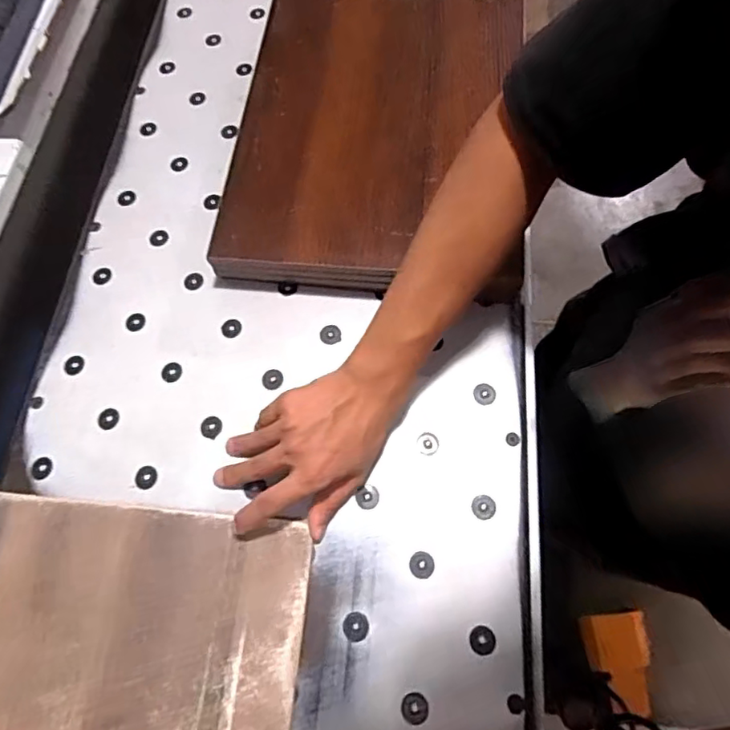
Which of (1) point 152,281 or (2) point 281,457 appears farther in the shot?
(1) point 152,281

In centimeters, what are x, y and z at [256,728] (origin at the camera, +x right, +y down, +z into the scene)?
(-8.2, 27.2, 45.1)

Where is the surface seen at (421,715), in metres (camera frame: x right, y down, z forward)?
(0.043, 0.264, 0.452)

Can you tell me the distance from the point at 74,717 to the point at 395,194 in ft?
1.70

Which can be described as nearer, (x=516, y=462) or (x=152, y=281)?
(x=516, y=462)

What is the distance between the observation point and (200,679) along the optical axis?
18.21 inches

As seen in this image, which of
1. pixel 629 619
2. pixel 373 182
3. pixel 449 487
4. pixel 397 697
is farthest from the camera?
pixel 629 619

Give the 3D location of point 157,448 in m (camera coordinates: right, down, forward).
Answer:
(-0.191, 0.075, 0.530)

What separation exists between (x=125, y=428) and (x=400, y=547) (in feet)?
0.90

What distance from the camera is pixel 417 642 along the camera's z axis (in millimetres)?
468

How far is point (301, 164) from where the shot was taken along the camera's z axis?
1.891 feet

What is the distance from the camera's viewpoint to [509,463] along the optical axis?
510 mm

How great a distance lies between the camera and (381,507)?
0.50 metres

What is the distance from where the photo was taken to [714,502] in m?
0.34

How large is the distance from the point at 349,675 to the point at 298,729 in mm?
52

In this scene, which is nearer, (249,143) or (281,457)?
(281,457)

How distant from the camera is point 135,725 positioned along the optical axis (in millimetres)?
455

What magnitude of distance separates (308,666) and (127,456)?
23.9cm

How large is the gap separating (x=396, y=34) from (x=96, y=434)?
533mm

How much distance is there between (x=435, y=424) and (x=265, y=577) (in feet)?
0.64

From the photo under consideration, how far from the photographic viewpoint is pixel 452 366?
0.54 m

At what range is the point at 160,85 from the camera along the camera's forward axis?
2.245 ft

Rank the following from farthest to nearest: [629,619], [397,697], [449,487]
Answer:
1. [629,619]
2. [449,487]
3. [397,697]
